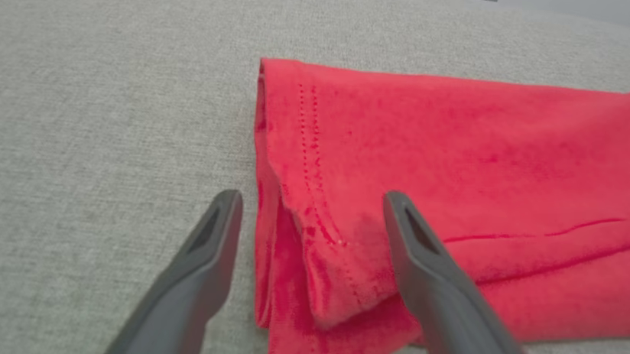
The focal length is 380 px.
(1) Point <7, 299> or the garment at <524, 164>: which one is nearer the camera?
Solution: point <7, 299>
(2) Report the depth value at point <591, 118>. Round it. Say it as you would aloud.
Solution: eighteen centimetres
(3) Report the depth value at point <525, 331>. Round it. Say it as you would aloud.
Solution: eleven centimetres
